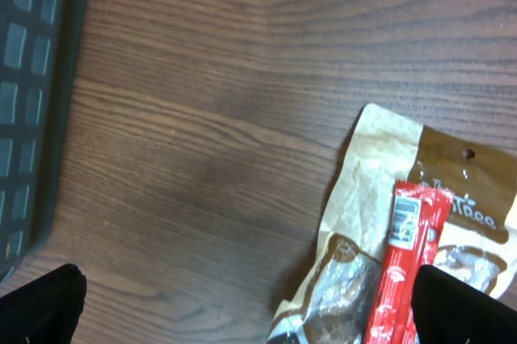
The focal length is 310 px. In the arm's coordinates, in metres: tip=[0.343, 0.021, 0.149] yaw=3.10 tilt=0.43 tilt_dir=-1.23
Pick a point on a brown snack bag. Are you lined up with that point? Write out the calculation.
Brown snack bag: at (494, 237)
Where the gripper would land: (274, 204)
Error right in the image: about 0.149 m
Error up in the image: about -0.013 m
Image right, in the arm's axes = (cos(yaw), sin(yaw)) = (cos(3.10), sin(3.10)) = (-0.999, 0.042)
Image up, in the arm's axes = (-sin(yaw), cos(yaw)) = (-0.042, -0.999)
Move = error right * image right + error up * image up = 0.149 * (-0.999, 0.042) + (-0.013) * (-0.042, -0.999) = (-0.148, 0.019) m
Target = tip + move = (0.343, 0.021) + (-0.148, 0.019) = (0.195, 0.040) m
Length of the move = sqrt((-0.148)^2 + 0.019^2) = 0.149 m
Lined up (within 0.02 m)? 0.149 >= 0.02, so no
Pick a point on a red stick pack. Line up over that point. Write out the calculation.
Red stick pack: at (421, 204)
Where the gripper would land: (274, 204)
Error right in the image: about 0.098 m
Error up in the image: about 0.008 m
Image right, in the arm's axes = (cos(yaw), sin(yaw)) = (cos(3.10), sin(3.10)) = (-0.999, 0.042)
Image up, in the arm's axes = (-sin(yaw), cos(yaw)) = (-0.042, -0.999)
Move = error right * image right + error up * image up = 0.098 * (-0.999, 0.042) + 0.008 * (-0.042, -0.999) = (-0.098, -0.004) m
Target = tip + move = (0.343, 0.021) + (-0.098, -0.004) = (0.245, 0.017) m
Length of the move = sqrt((-0.098)^2 + (-0.004)^2) = 0.098 m
Already lined up (within 0.02 m)? 0.098 >= 0.02, so no
